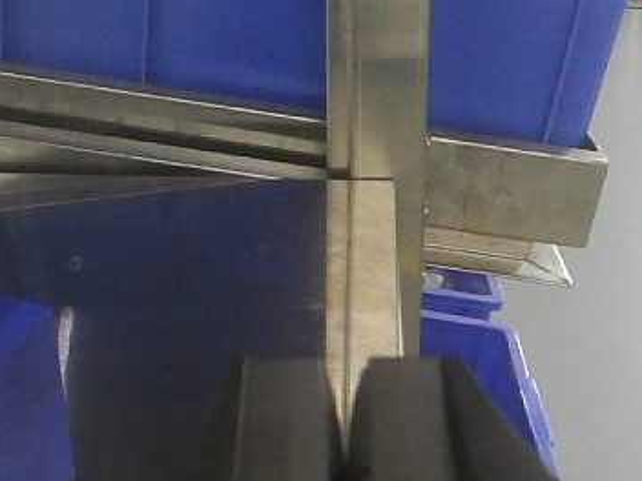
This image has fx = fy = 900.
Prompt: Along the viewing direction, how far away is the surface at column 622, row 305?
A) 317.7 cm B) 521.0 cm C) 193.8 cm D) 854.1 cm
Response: C) 193.8 cm

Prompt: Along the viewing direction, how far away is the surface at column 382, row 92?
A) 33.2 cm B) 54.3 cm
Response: B) 54.3 cm

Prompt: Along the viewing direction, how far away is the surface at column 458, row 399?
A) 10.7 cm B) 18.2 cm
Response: A) 10.7 cm

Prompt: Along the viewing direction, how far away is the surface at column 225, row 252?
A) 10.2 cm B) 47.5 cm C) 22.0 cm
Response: B) 47.5 cm

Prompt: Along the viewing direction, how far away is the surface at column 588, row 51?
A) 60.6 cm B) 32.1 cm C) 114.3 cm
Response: A) 60.6 cm

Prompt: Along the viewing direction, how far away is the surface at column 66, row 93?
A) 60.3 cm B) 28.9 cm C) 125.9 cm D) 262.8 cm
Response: A) 60.3 cm

